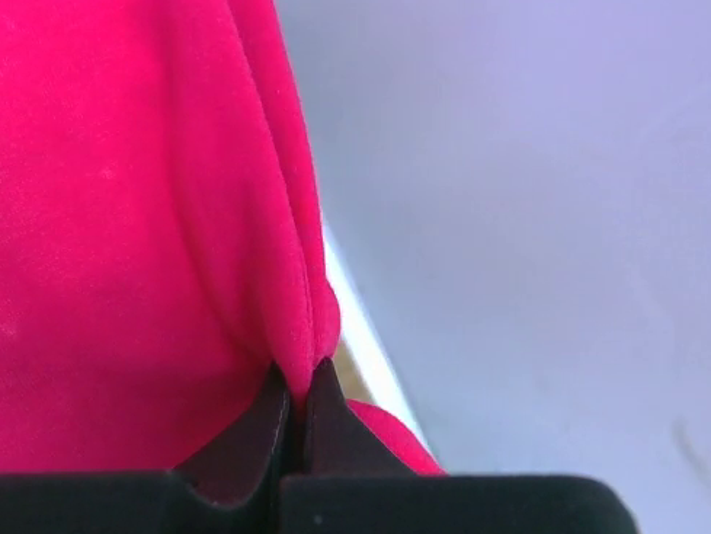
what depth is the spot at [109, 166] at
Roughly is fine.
14 centimetres
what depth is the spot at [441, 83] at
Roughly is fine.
17 centimetres
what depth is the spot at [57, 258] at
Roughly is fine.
14 centimetres
